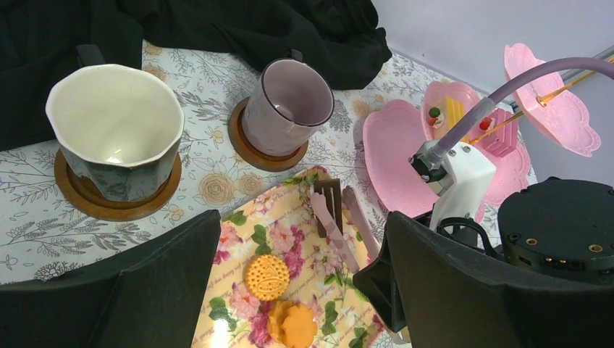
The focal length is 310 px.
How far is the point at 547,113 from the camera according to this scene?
0.352 metres

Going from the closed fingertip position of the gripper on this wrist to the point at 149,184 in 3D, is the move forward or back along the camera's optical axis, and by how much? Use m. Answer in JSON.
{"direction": "forward", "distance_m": 0.110}

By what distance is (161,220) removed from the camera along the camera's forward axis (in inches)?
12.40

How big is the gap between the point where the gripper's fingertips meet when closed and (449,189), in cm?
13.0

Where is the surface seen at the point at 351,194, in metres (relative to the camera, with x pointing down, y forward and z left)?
(0.021, 0.390, -0.054)

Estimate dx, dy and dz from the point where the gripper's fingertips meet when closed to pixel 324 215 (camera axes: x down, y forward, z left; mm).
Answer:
(25, 209, -20)

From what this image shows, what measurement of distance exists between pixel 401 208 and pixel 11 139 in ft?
1.506

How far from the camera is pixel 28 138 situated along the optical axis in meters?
0.279

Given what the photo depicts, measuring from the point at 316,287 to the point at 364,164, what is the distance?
0.205 m

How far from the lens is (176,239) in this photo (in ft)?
0.333

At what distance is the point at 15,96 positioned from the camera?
274 millimetres

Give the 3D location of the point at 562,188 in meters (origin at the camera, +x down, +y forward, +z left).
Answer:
(0.005, 0.156, -0.129)

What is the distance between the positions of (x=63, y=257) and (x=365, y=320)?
0.319 m

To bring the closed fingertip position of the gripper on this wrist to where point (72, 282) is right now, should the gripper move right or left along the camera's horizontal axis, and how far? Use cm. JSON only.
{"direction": "left", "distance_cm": 4.7}

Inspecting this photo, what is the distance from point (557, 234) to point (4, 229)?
384 millimetres

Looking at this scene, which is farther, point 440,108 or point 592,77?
point 592,77

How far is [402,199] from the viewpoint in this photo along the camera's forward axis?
48.4 centimetres

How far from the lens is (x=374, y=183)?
457mm

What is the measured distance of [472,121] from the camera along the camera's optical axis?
19.8 cm

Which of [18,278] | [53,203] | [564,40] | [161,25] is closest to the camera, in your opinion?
[18,278]

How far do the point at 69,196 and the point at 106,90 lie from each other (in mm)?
112

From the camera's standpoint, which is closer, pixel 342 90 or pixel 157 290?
pixel 157 290

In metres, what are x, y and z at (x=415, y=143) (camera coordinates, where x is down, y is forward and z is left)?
(-0.059, 0.552, -0.189)

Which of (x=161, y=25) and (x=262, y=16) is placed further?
(x=262, y=16)

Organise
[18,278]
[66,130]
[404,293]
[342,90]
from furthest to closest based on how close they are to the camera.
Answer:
1. [342,90]
2. [18,278]
3. [66,130]
4. [404,293]

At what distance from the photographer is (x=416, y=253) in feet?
0.358

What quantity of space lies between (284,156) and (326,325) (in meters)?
0.206
